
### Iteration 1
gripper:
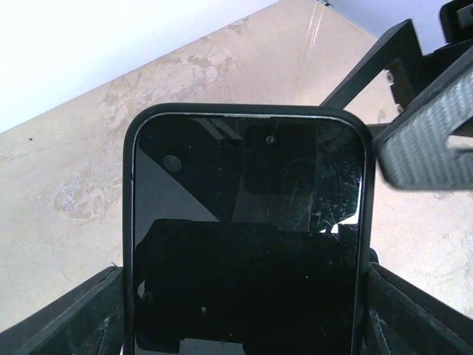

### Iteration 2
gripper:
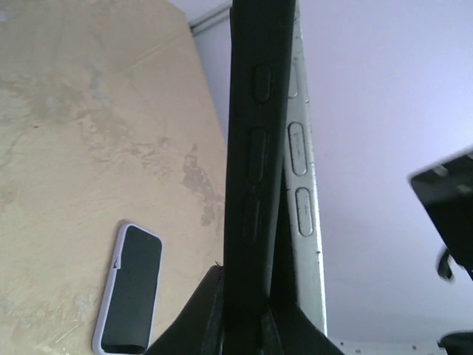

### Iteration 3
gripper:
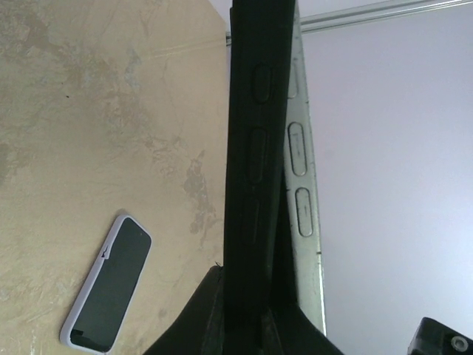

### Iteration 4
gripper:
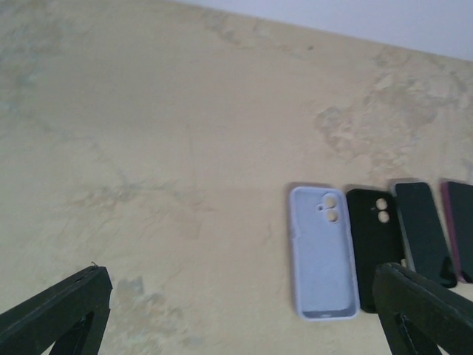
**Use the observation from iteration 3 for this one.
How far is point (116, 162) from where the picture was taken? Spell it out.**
thirty-seven centimetres

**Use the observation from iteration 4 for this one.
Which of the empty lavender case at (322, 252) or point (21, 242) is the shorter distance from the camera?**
point (21, 242)

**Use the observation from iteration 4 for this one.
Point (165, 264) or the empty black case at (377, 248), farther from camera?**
the empty black case at (377, 248)

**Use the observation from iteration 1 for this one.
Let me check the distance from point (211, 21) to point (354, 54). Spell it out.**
twenty-nine centimetres

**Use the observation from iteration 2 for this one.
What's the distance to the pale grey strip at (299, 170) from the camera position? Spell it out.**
seven centimetres

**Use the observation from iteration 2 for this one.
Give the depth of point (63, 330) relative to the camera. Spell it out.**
twenty-eight centimetres

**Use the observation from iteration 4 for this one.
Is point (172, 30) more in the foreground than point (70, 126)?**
no

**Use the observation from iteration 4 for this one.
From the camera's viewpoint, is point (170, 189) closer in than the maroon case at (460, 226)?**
yes

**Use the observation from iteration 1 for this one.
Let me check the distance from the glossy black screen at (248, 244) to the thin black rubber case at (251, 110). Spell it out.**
four centimetres

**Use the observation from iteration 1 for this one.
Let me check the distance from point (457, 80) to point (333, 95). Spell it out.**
nine centimetres

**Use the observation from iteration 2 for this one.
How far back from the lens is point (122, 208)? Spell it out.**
thirty-nine centimetres

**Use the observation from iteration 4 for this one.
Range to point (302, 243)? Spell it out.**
thirty-four centimetres

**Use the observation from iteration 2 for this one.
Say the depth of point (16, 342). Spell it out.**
twenty-four centimetres

